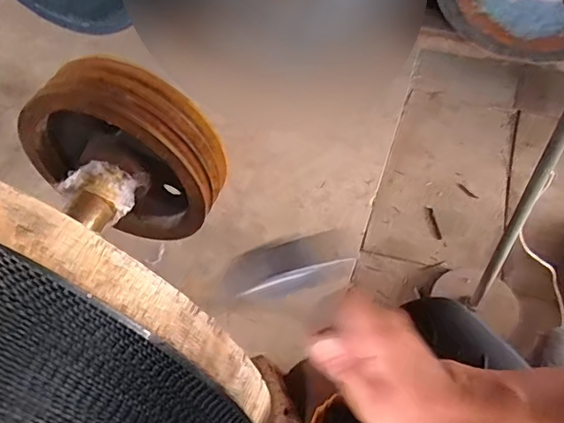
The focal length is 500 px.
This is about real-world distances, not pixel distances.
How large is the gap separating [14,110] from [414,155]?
1.161 m

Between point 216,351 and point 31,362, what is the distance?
0.484 ft

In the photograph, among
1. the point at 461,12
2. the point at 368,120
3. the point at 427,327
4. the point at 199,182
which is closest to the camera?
the point at 427,327

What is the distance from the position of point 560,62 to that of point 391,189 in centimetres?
58.2

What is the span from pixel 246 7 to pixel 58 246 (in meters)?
1.424

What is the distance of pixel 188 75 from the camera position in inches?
68.18

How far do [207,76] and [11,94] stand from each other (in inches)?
24.06

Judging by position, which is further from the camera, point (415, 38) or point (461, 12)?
point (415, 38)

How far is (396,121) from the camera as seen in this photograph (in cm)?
140.0

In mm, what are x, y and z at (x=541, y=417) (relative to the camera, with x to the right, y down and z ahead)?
(192, 152, 370)

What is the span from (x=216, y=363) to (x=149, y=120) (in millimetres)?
350

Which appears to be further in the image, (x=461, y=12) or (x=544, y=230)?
(x=461, y=12)

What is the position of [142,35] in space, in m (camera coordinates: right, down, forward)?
(-0.448, -0.566, 1.617)

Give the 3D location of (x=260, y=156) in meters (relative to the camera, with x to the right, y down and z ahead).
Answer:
(-0.056, -0.142, 1.297)

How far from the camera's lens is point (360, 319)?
0.341 m

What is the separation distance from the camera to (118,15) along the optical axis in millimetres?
1508

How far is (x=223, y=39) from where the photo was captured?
1.690 metres

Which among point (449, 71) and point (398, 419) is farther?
point (449, 71)

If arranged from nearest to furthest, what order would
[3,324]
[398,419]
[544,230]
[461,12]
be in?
1. [3,324]
2. [398,419]
3. [544,230]
4. [461,12]

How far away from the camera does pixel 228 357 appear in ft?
1.397

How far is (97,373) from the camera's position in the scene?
33.0cm

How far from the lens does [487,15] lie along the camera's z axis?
1.291 meters

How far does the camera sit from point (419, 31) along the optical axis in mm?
1502
